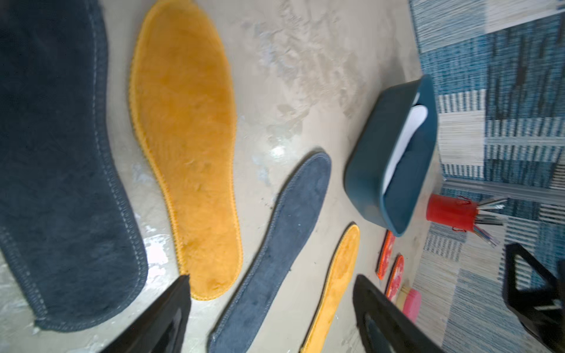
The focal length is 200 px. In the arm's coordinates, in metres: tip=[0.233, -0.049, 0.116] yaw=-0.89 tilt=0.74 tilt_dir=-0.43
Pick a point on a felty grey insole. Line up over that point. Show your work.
Felty grey insole: pixel (71, 244)
Going straight down, the gripper lands at: (199, 218)
Offset right in the image: about -0.079 m
Offset up in the image: about 0.004 m
Image right, in the arm's axes = (cos(yaw), sin(yaw)) = (cos(-0.89), sin(-0.89)) = (0.629, -0.777)
Image up, in the arm's axes = (-sin(yaw), cos(yaw)) = (0.777, 0.629)
Move = offset right * image right + offset up * image up = -0.079 * (0.629, -0.777) + 0.004 * (0.777, 0.629) = (-0.047, 0.064) m
Goal = tip + move = (0.233, -0.049) + (-0.047, 0.064) = (0.186, 0.015) m
Length of the move = sqrt((-0.047)^2 + 0.064^2) = 0.079 m
Lined up before the move (within 0.02 m)? 0.079 >= 0.02, so no
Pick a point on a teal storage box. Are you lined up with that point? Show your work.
Teal storage box: pixel (389, 118)
Going straight down, the gripper lands at: (199, 218)
Offset right in the image: about 0.287 m
Offset up in the image: about 0.092 m
Image right, in the arm's axes = (cos(yaw), sin(yaw)) = (cos(-0.89), sin(-0.89)) = (0.629, -0.777)
Image up, in the arm's axes = (-sin(yaw), cos(yaw)) = (0.777, 0.629)
Move = offset right * image right + offset up * image up = 0.287 * (0.629, -0.777) + 0.092 * (0.777, 0.629) = (0.252, -0.165) m
Goal = tip + move = (0.233, -0.049) + (0.252, -0.165) = (0.485, -0.214) m
Length of the move = sqrt(0.252^2 + (-0.165)^2) = 0.301 m
Lined up (within 0.02 m)? 0.301 >= 0.02, so no
